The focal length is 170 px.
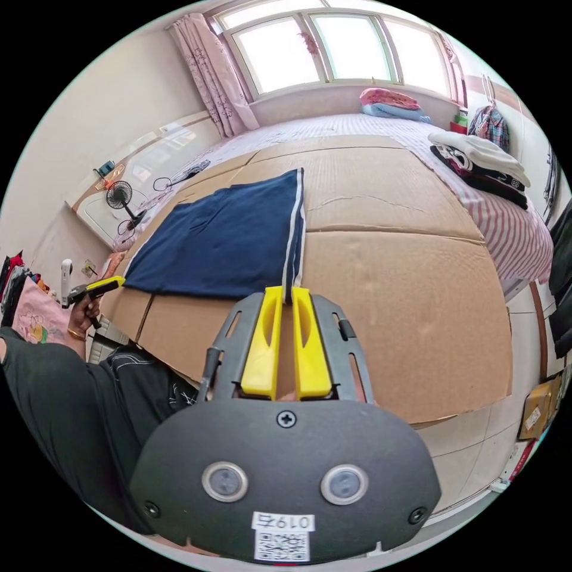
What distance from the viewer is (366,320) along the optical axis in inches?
11.42

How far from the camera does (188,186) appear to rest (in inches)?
48.31

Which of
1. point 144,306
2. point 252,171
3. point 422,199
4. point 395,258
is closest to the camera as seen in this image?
point 395,258

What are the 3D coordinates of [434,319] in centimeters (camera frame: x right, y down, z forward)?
(27.9, 5.1, 24.8)

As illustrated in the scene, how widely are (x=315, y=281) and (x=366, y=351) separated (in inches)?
6.92

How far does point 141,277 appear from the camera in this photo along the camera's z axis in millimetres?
571

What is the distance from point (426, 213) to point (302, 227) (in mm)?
383

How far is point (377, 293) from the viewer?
0.307 m

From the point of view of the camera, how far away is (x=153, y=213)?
124.7 centimetres

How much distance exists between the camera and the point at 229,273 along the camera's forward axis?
0.431 metres

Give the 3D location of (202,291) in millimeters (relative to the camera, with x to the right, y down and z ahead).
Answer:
(-235, -4, 429)

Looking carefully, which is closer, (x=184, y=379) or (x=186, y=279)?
(x=184, y=379)

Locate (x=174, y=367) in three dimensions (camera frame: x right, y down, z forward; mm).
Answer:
(-306, 201, 363)

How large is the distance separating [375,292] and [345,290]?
2.45 inches

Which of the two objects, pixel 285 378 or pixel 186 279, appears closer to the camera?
pixel 285 378

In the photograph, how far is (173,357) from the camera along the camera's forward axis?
376mm

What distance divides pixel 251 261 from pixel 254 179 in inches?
24.75

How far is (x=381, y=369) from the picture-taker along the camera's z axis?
0.242 meters

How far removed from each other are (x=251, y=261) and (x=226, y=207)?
0.346 m

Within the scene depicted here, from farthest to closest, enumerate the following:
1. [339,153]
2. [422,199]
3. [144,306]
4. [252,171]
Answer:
[252,171] → [339,153] → [144,306] → [422,199]

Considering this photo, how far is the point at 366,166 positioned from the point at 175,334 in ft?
3.176

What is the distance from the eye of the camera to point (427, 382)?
0.666 ft
